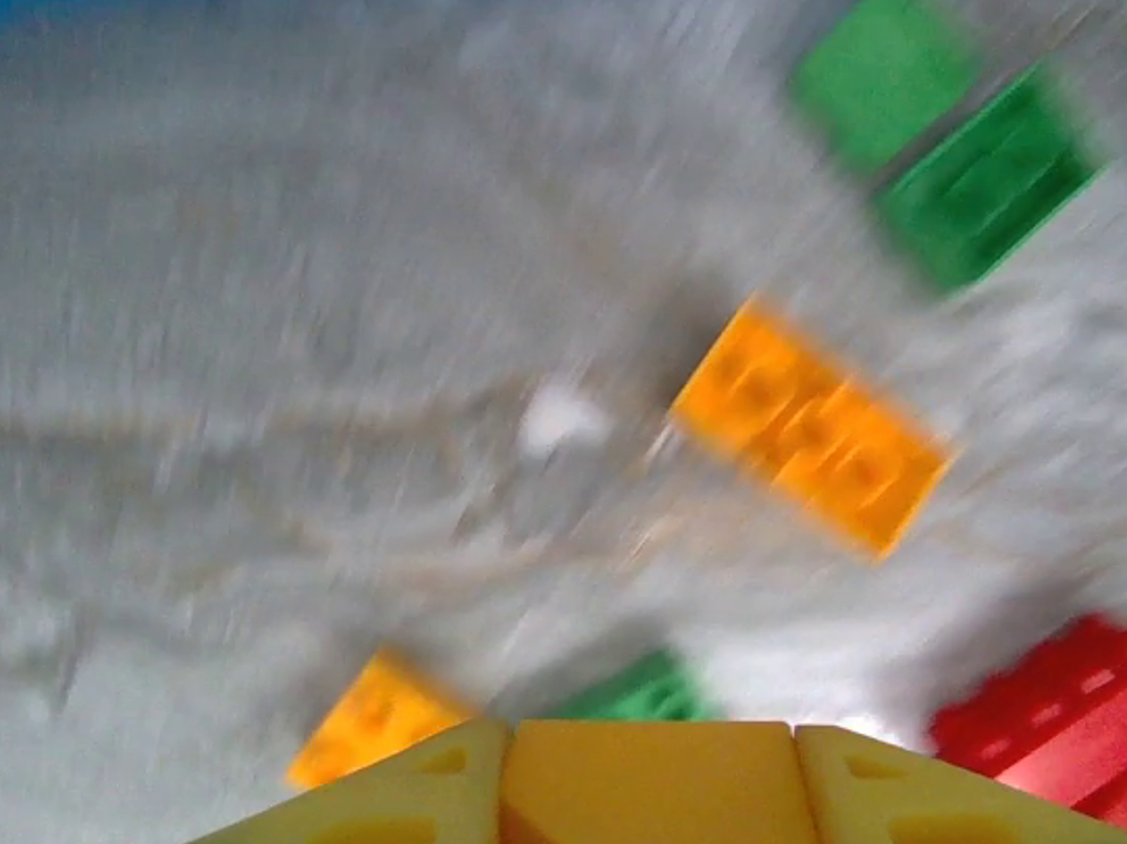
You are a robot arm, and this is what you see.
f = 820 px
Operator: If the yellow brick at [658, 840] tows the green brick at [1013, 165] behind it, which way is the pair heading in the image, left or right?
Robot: left
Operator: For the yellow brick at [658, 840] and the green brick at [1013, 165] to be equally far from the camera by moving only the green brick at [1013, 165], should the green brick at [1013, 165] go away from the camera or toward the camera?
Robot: toward the camera
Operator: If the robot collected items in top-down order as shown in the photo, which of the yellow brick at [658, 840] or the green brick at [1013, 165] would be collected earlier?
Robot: the green brick
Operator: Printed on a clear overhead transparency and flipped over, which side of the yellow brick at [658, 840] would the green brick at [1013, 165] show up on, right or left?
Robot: left
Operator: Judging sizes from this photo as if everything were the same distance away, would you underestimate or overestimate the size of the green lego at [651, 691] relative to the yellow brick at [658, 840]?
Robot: underestimate
